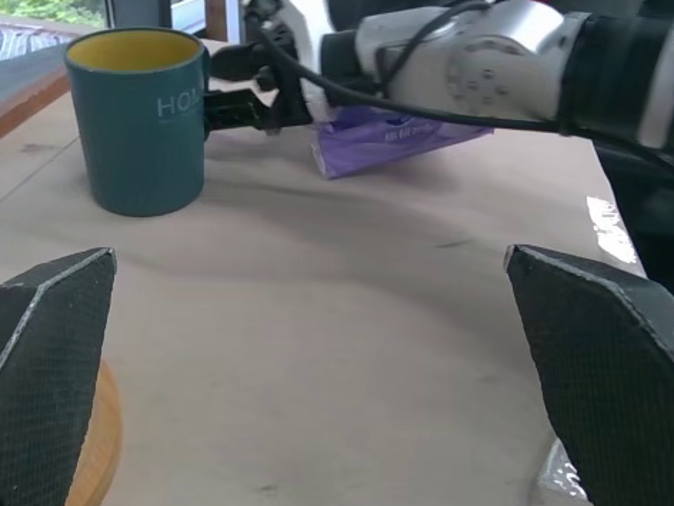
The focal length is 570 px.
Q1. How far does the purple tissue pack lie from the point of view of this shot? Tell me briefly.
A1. The purple tissue pack sits 37.1 centimetres from the camera.

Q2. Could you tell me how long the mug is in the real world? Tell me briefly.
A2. The real-world length of the mug comes to approximately 11.9 centimetres.

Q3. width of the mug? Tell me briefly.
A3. The width of the mug is 7.2 centimetres.

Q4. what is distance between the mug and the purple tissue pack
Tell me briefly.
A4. The distance separating the mug and the purple tissue pack is roughly 16.5 centimetres.

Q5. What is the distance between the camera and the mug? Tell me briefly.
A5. Looking through the camera, the mug is about 30.5 centimetres away.

